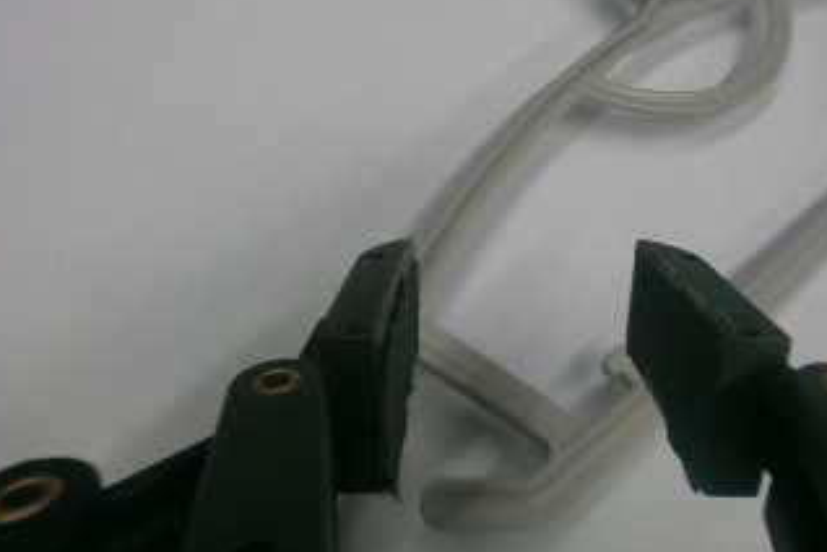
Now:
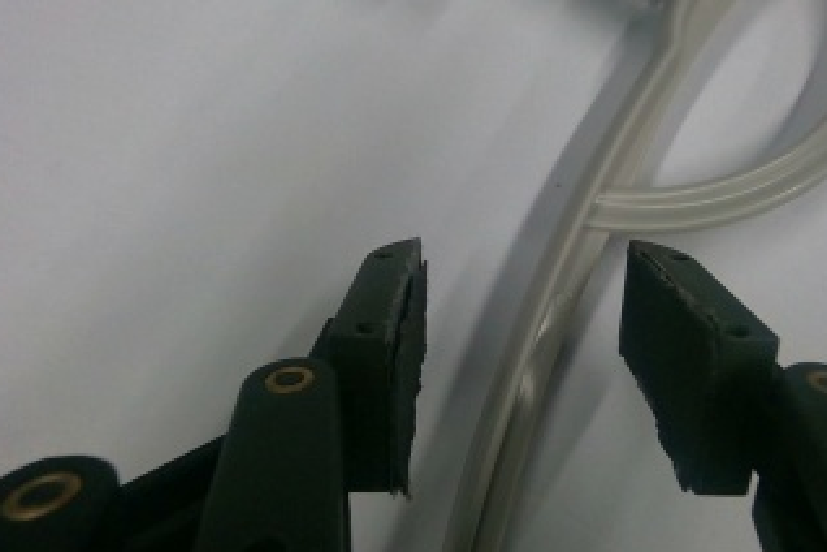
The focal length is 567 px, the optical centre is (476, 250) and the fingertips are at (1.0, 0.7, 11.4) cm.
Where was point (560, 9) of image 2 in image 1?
[583, 6]
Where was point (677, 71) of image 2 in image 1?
[639, 34]
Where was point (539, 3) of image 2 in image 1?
[571, 0]
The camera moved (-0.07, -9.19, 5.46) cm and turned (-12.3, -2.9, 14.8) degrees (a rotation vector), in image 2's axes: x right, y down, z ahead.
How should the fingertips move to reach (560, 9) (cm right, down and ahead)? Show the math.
Match in image 1: (583, 6)
Lens distortion: small
Without the rotation = (583, 6) rotated by (12.3, 2.9, -14.8) degrees = (536, -185)
Disparity in y = -185 - 9 = -194 px
Pixels from centre = -185 - 250 = -435 px
Depth = (focal length × move down - pixels from centre × move ahead) / disparity = (567 × (-9.19) - (-435) × 5.46) / (-194) = (-5210.73 - (-2375.1)) / (-194) = -2835.63 / (-194) = 14.6 cm
Right of the camera = (x - centre x) × depth / focal length = (560 - 476) × 14.6 / 567 = 2.2 cm
Down from the camera = (y - centre y) × depth / focal length = (9 - 250) × 14.6 / 567 = -6.2 cm
From the fingertips = (right, down, depth) - fingertips = (2.2, -6.2, 14.6) - (1.0, 0.7, 11.4) = (1.2, -6.9, 3.2) cm
Between the fingers? no
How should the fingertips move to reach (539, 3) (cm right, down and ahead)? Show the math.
Match in image 1: (571, 0)
Lens distortion: small
Without the rotation = (571, 0) rotated by (12.3, 2.9, -14.8) degrees = (521, -188)
Disparity in y = -188 - 3 = -191 px
Pixels from centre = -188 - 250 = -438 px
Depth = (focal length × move down - pixels from centre × move ahead) / disparity = (567 × (-9.19) - (-438) × 5.46) / (-191) = (-5210.73 - (-2391.48)) / (-191) = -2819.25 / (-191) = 14.8 cm
Right of the camera = (x - centre x) × depth / focal length = (539 - 476) × 14.8 / 567 = 1.6 cm
Down from the camera = (y - centre y) × depth / focal length = (3 - 250) × 14.8 / 567 = -6.4 cm
From the fingertips = (right, down, depth) - fingertips = (1.6, -6.4, 14.8) - (1.0, 0.7, 11.4) = (0.6, -7.1, 3.4) cm
Between the fingers? no
